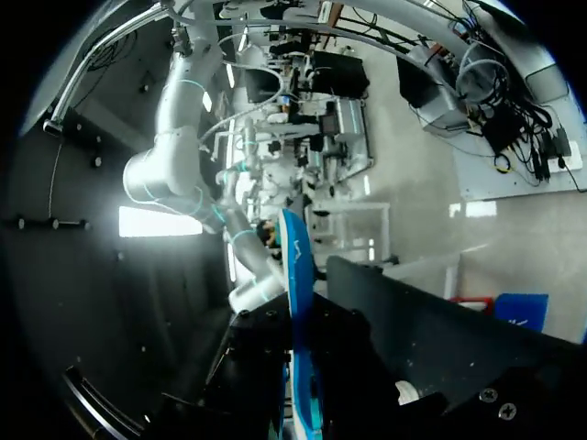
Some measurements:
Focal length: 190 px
Operator: Could you estimate how far pixel (366,158) is from the camera? In feet, please.
Robot: 5.4 ft
Operator: closer one? pixel (210,258) / pixel (203,305)
Robot: pixel (203,305)
Operator: In this photo, does pixel (350,67) lie less than 2.5 ft from the point the shot was taken from?
Robot: no
Operator: Pixel (293,284) is how far from the camera? In feet, please.
Robot: 0.3 ft
Operator: Estimate depth: pixel (361,206). In feet, please.
Robot: 4.8 ft
Operator: Pixel (371,294) is how far from the camera? In feet, please.
Robot: 1.3 ft
